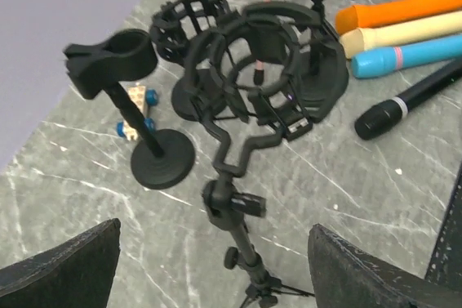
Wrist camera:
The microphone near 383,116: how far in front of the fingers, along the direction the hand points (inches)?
13

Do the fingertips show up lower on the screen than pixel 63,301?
no

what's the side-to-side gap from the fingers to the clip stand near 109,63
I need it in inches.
left 5

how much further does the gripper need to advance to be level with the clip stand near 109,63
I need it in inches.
11

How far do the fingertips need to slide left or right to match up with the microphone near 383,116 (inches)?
right 9

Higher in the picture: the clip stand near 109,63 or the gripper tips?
the clip stand near 109,63

